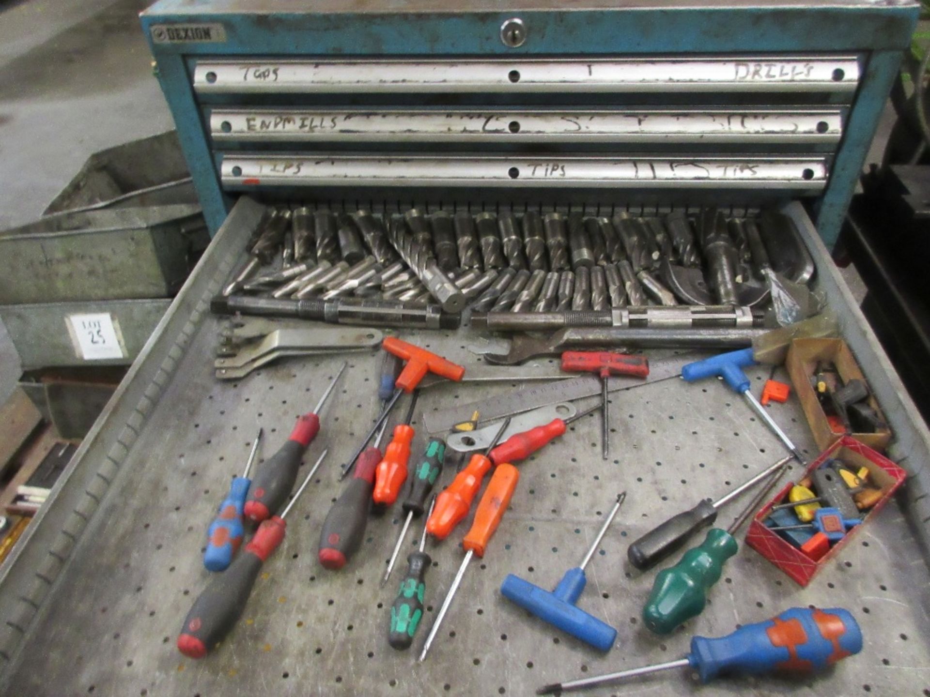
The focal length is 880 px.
Which has more distance from the camera: the blue and red handled screwdriver at (230, 520) or the end mill cutter at (427, 270)?
(A) the blue and red handled screwdriver
(B) the end mill cutter

B

What's the real length of the metal drawer front at (523, 74), longest dimension?
(A) 62 cm
(B) 19 cm
(C) 34 cm
(D) 10 cm

A

Planning a pinch grasp on the screwdriver at (233, 585): how wide is it?
(A) 9 cm
(B) 6 cm
(C) 3 cm
(D) 4 cm

C

I'm about to grab the end mill cutter at (427, 270). How wide is it?
(A) 1 cm
(B) 2 cm

B

Hey, how wide's the green handled screwdriver at (697, 572)?
(A) 6 cm
(B) 3 cm

B

For this image, determine the depth of the orange handled screwdriver at (479, 533).
(A) 65 cm
(B) 40 cm

A

